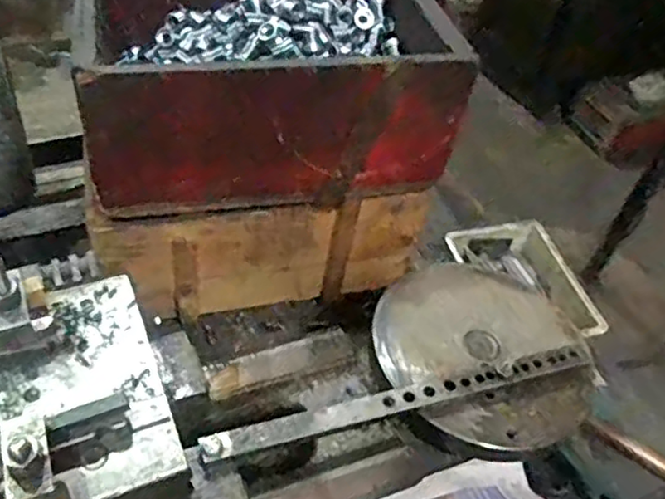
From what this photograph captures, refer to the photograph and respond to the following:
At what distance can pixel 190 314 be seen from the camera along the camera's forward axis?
0.713 metres

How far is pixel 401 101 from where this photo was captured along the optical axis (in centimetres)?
59.7

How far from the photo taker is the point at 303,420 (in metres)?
0.501

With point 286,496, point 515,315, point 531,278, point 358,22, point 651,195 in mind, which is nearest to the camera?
point 286,496

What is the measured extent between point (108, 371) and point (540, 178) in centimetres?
197.6

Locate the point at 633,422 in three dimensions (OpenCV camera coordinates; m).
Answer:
(0.692, 0.399, 1.603)

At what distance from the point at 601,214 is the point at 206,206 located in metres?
1.795

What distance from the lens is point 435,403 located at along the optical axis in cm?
52.9

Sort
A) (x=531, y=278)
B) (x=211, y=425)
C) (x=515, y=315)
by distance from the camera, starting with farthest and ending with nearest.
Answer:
1. (x=531, y=278)
2. (x=515, y=315)
3. (x=211, y=425)

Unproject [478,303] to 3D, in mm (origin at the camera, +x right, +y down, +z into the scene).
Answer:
(133, 50, 624)

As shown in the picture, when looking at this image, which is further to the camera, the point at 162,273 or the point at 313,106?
the point at 162,273

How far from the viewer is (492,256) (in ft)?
2.775

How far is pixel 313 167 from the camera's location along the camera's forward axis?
0.625 m

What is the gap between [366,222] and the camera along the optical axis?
711mm

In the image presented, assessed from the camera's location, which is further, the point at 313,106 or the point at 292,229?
the point at 292,229

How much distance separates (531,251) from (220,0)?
48.9 cm

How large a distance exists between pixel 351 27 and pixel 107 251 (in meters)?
0.346

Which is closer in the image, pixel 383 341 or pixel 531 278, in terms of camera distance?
pixel 383 341

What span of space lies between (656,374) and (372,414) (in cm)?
134.2

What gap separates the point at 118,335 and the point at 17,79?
2.631 feet

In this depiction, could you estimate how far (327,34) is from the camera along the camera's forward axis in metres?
0.676

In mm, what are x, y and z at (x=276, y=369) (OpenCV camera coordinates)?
(-50, 106, 572)

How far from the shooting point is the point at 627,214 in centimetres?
203.6
